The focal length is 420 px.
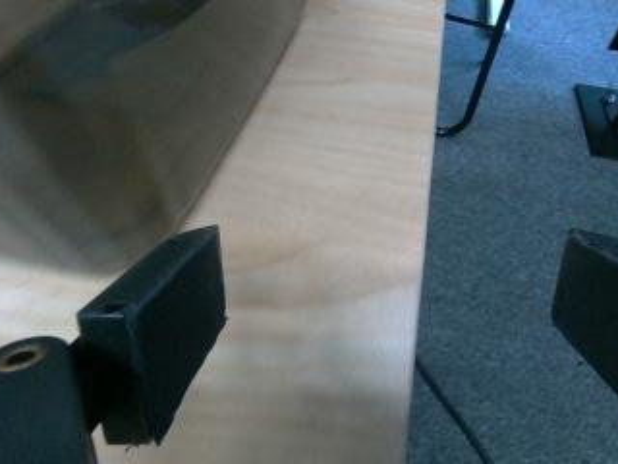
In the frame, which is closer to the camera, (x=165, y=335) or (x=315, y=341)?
(x=165, y=335)

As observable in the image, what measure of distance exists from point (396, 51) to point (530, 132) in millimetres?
1036

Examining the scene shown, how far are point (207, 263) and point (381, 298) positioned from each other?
0.229 ft

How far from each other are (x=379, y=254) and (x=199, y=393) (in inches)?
2.80

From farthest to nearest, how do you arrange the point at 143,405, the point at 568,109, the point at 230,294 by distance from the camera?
the point at 568,109 → the point at 230,294 → the point at 143,405

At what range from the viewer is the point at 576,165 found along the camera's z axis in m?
1.01

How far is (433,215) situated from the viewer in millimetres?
926

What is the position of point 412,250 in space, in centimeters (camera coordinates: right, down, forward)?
(3.7, 0.7, 14.6)

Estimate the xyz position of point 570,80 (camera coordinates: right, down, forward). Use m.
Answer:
(0.800, -0.464, 1.208)

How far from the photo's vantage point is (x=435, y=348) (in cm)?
75.7

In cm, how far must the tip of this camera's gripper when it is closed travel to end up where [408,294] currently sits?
3.2

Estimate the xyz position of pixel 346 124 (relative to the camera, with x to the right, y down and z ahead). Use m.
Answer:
(0.017, -0.047, 0.184)

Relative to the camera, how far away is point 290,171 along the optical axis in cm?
16.9

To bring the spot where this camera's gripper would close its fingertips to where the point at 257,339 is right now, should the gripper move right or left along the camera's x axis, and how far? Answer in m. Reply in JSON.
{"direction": "left", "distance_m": 0.034}

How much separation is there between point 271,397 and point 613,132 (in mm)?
1286

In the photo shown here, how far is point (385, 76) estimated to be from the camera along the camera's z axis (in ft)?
0.67

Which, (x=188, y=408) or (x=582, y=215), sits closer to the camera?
(x=188, y=408)

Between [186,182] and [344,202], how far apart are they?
5.8 centimetres

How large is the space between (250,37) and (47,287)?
119mm

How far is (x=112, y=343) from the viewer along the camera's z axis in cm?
6.3

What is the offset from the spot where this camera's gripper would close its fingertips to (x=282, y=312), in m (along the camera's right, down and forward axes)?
(-0.027, 0.019, 0.023)

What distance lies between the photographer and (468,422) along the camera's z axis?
68.4 centimetres

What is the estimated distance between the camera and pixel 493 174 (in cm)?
99.4

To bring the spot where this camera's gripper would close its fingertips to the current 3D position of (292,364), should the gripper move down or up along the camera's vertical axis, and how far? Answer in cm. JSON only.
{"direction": "down", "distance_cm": 3.2}

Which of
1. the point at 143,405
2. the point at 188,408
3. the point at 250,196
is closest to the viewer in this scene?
the point at 143,405

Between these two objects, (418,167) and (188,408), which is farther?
(418,167)

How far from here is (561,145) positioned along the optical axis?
104.9cm
